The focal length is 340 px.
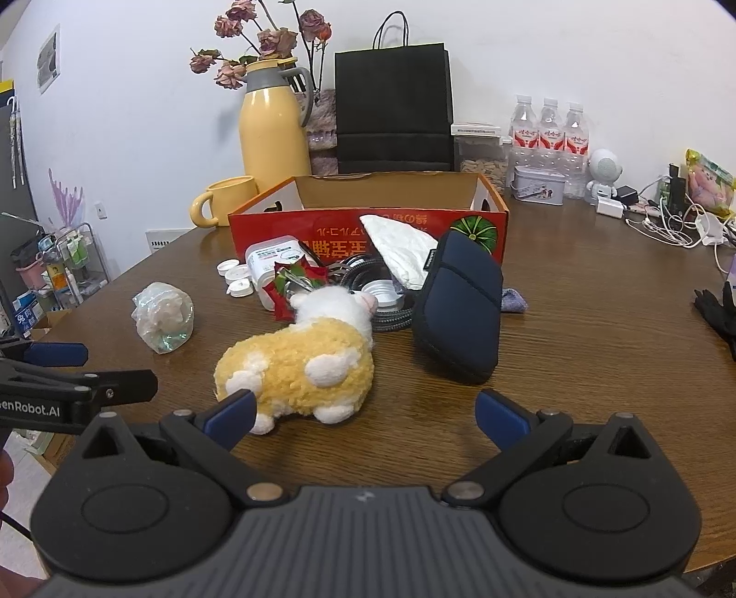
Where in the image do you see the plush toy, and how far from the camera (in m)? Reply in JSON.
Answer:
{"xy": [299, 357], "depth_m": 0.190}

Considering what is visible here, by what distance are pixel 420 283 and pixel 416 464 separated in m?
0.142

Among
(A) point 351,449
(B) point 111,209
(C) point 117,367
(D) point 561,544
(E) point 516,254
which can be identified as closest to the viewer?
(D) point 561,544

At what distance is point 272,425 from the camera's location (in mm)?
199

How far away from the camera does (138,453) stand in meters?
0.060

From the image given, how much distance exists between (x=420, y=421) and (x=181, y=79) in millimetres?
1211

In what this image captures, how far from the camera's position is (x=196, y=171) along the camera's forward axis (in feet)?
3.279

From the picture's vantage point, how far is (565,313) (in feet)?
0.961

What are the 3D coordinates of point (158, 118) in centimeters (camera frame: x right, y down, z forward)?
(-74.5, -67.7, 92.6)

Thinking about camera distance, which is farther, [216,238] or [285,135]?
[285,135]

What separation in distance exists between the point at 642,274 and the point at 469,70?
581 millimetres

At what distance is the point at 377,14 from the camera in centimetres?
59.8

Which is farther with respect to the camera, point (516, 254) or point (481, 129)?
point (481, 129)

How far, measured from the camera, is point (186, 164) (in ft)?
3.269

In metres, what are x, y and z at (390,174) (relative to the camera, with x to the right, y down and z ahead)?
(0.038, -0.222, 0.540)

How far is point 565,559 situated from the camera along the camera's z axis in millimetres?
34

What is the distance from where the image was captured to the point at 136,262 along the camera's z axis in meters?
1.363

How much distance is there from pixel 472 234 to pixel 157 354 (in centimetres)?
34.1
